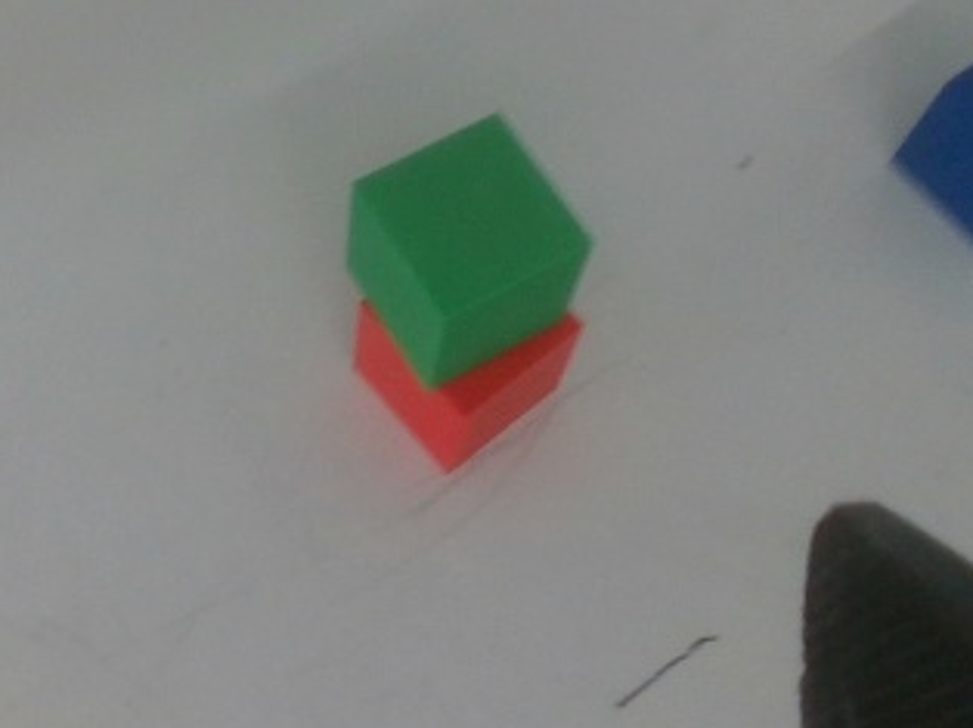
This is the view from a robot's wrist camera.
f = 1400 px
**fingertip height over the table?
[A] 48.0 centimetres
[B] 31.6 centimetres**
B

